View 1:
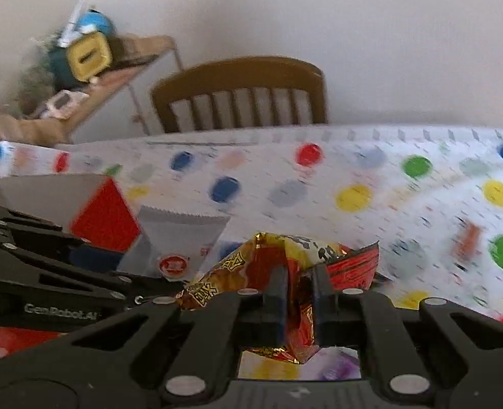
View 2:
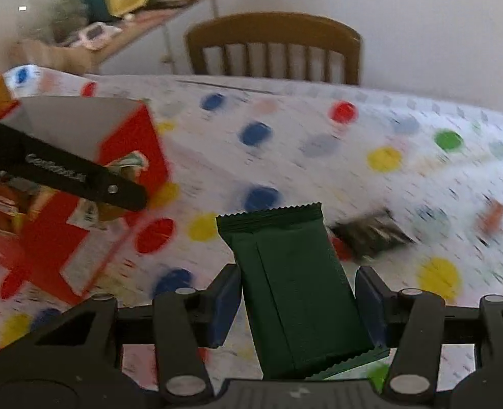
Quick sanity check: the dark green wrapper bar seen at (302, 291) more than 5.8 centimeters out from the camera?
yes

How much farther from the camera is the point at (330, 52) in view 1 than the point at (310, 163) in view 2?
65.7 centimeters

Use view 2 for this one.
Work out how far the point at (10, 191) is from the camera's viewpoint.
42.1 centimeters

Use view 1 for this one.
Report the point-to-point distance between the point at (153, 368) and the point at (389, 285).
30.8 centimeters

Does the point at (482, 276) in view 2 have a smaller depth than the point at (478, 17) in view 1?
yes

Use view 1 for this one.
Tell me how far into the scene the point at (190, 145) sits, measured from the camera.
63.6 centimeters

